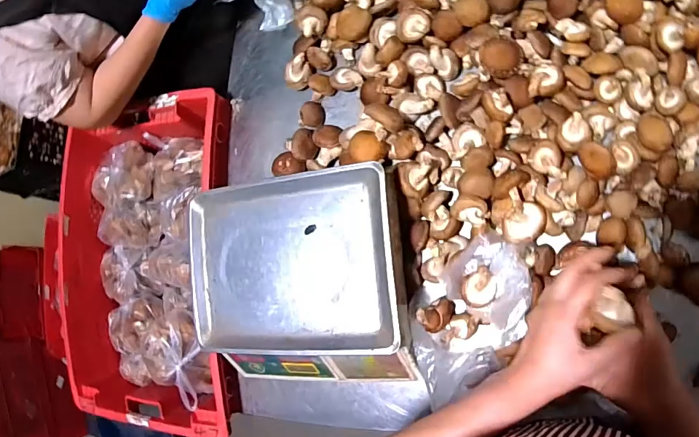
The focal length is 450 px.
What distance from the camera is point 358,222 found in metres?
0.591

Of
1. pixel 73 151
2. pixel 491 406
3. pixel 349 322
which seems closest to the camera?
pixel 491 406

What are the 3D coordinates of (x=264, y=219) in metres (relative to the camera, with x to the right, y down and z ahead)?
(-0.128, 0.002, 0.658)

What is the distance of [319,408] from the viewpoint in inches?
28.11

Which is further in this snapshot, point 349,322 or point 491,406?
point 349,322

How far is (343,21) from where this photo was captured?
678mm

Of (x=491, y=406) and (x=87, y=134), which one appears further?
(x=87, y=134)

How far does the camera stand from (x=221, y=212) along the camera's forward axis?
685mm

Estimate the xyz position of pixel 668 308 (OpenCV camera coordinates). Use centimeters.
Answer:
(43.3, 13.1, 49.6)

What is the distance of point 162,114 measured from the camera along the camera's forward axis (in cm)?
81.2

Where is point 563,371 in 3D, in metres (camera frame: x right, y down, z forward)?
(0.188, 0.143, 0.358)

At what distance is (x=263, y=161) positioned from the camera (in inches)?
31.20

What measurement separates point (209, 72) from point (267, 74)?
15.1cm

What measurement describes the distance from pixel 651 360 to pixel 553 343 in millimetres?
115

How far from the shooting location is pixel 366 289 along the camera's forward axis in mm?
580

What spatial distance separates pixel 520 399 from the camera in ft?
1.196

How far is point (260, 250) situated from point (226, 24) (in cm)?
48.4

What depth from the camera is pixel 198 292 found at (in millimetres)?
682

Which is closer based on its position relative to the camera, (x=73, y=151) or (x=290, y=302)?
(x=290, y=302)

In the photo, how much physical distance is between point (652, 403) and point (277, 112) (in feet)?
2.367

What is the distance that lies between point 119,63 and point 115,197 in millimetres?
319

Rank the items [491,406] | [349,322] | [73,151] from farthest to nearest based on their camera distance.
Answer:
1. [73,151]
2. [349,322]
3. [491,406]

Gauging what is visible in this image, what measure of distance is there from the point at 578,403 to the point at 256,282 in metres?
0.498
